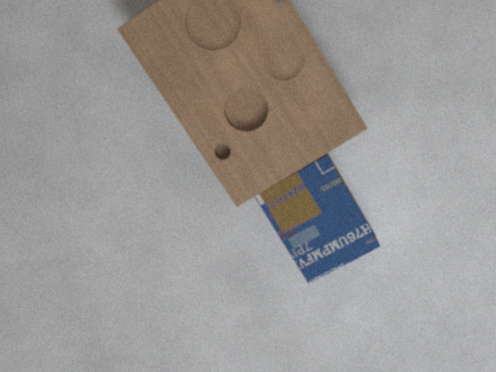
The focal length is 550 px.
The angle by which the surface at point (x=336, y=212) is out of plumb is 90 deg.
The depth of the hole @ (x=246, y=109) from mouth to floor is 1.1 cm.
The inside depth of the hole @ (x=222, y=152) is 1.3 cm.
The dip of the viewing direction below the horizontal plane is 73 deg.
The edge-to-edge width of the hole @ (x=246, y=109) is 3.6 cm.
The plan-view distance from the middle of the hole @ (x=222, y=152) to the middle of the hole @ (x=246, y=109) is 4.1 cm.
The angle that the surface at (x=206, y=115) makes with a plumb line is 90 deg.
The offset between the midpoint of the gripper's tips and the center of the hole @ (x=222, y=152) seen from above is 7.0 cm.
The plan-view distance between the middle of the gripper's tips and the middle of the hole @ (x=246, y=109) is 2.9 cm.
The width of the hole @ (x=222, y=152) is 1.4 cm.
